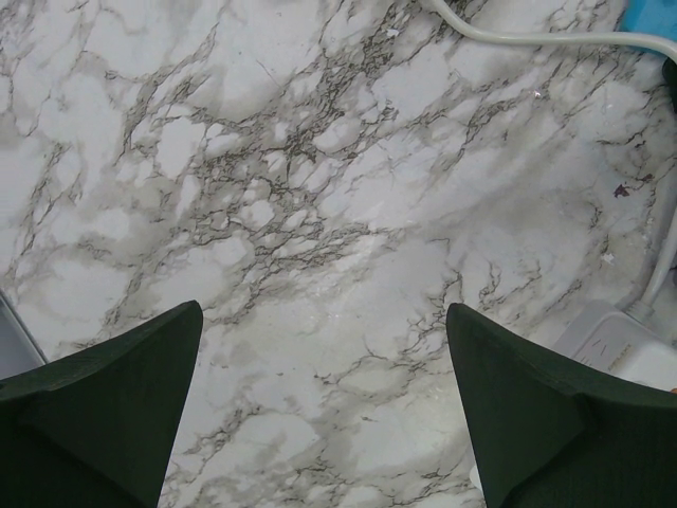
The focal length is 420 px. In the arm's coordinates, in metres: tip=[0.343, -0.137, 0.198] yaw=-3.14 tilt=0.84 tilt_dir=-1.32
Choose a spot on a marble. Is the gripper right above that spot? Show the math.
Marble: at (328, 169)
Spot straight below the gripper: (395, 267)
Error right in the image ≈ -0.053 m
Error up in the image ≈ 0.077 m
Image right, in the arm's axes = (cos(yaw), sin(yaw)) = (cos(-3.14), sin(-3.14)) = (-1.000, -0.002)
Image up, in the arm's axes = (-sin(yaw), cos(yaw)) = (0.002, -1.000)
Move = error right * image right + error up * image up = -0.053 * (-1.000, -0.002) + 0.077 * (0.002, -1.000) = (0.053, -0.077) m
New position = tip + move = (0.343, -0.137) + (0.053, -0.077) = (0.396, -0.214) m
Length of the move = sqrt(0.053^2 + (-0.077)^2) = 0.093 m
Lined up (within 0.02 m)? 0.093 >= 0.02, so no
